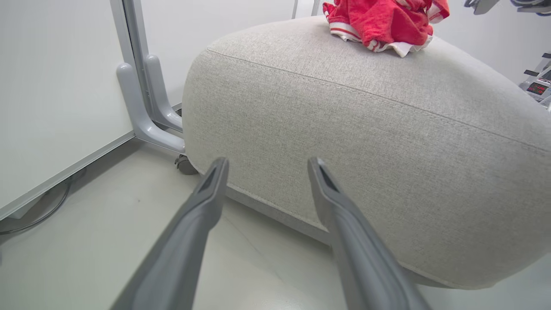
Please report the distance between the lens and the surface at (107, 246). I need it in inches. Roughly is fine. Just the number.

15

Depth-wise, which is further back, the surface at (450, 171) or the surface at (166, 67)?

surface at (166, 67)

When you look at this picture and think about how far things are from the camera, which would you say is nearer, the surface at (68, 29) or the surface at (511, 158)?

surface at (511, 158)

